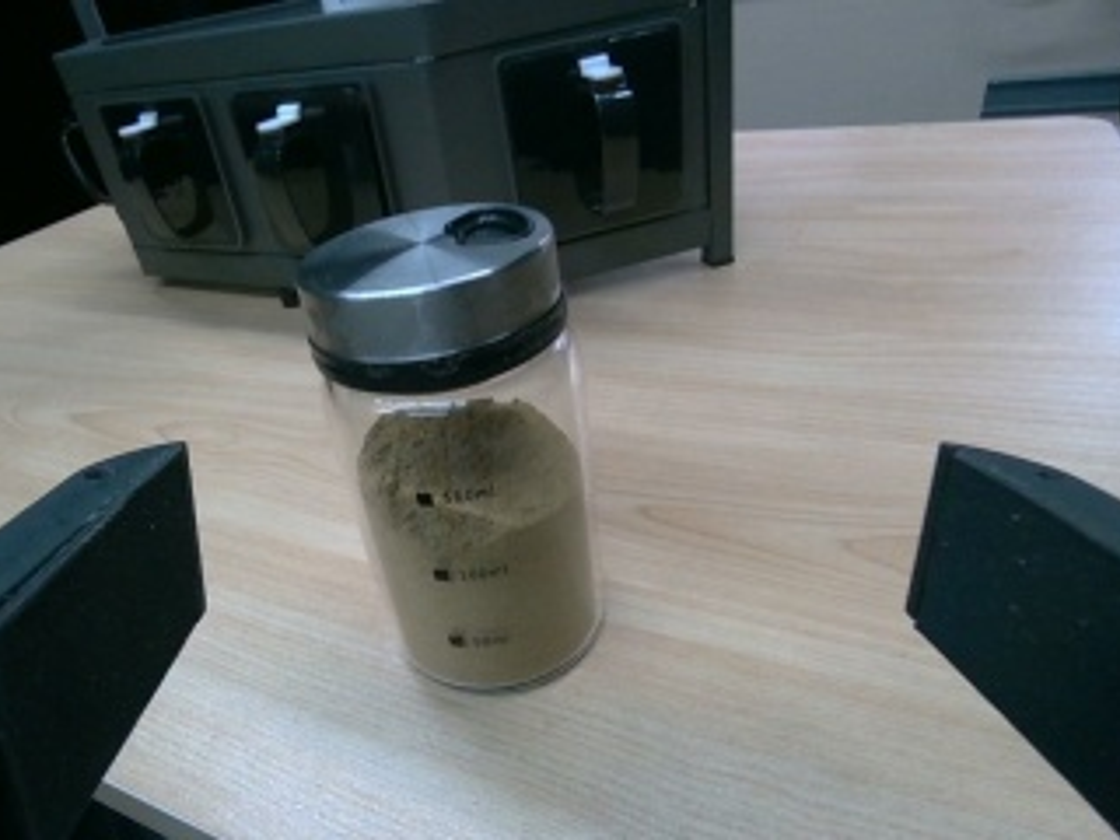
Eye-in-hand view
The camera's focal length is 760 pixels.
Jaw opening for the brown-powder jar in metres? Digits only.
0.050
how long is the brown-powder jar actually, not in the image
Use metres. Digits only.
0.112
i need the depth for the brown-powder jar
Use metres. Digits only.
0.152
